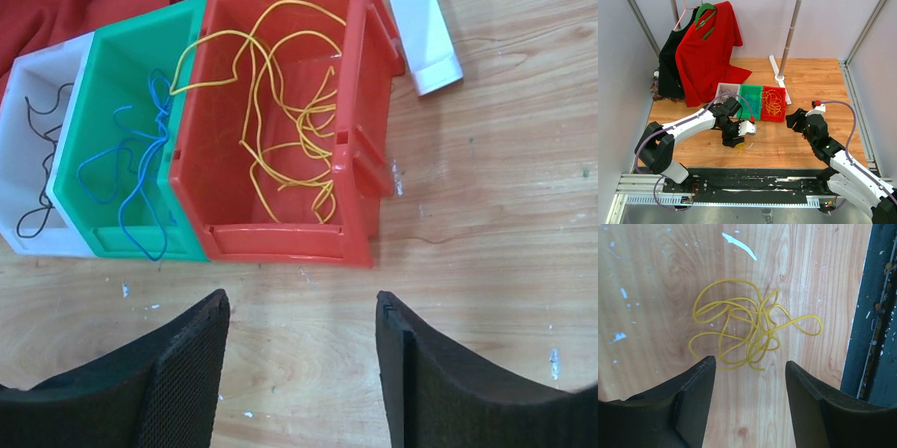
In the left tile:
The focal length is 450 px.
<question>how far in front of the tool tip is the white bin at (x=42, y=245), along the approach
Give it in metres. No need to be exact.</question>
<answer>~0.17 metres</answer>
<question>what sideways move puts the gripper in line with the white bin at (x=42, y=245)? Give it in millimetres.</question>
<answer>Left 242 millimetres</answer>
